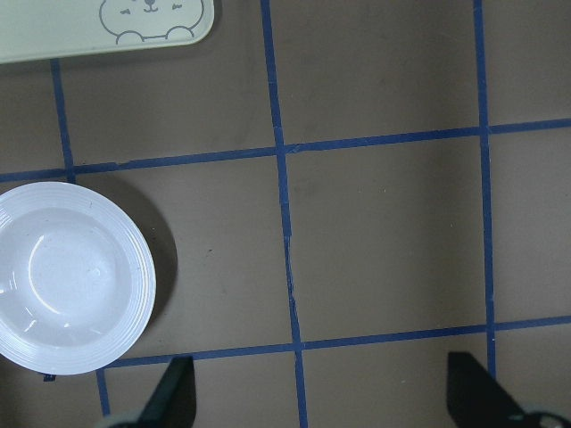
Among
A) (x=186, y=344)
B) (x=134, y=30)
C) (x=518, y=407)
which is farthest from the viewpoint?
(x=186, y=344)

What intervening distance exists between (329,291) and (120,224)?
252 millimetres

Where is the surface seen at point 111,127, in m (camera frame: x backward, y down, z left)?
(-0.477, -0.100, 0.201)

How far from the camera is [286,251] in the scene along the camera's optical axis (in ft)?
1.626

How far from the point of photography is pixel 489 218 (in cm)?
49.5

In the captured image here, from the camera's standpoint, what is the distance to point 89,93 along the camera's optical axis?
47.2 centimetres

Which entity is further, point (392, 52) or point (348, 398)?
point (348, 398)

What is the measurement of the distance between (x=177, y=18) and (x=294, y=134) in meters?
0.182

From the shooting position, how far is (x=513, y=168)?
0.489 metres

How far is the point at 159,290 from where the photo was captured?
1.638ft

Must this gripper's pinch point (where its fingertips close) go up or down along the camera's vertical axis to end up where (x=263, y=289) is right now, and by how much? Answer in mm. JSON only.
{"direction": "down", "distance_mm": 33}

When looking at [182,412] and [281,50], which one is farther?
[281,50]

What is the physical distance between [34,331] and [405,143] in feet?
1.593

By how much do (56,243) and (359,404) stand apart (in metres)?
0.414

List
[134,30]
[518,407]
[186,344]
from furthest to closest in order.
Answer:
1. [186,344]
2. [134,30]
3. [518,407]

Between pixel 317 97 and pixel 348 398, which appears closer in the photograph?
pixel 317 97

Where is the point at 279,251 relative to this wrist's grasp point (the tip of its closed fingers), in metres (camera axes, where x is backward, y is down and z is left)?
(-0.335, -0.012, 0.021)

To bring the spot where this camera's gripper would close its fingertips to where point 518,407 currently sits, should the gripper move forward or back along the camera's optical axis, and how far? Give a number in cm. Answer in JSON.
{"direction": "back", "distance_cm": 4.9}

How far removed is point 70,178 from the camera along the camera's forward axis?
0.483 metres

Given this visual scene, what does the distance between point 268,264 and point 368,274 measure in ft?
0.397

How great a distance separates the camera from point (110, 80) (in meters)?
0.471

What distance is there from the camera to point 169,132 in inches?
18.83

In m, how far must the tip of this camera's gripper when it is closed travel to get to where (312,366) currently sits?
0.376

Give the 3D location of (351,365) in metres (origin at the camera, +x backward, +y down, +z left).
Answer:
(-0.512, 0.187, -0.080)

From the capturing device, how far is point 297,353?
1.673ft

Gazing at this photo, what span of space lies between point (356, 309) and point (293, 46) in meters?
0.318

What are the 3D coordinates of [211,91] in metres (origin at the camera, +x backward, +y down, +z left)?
(-0.474, -0.140, 0.086)
